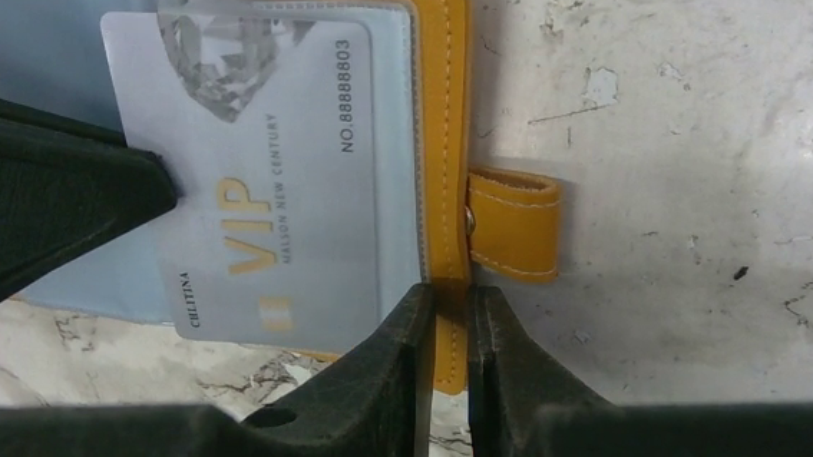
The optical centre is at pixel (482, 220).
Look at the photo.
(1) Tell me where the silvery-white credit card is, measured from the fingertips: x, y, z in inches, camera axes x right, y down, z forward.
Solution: (-1.7, -1.8, -0.6)
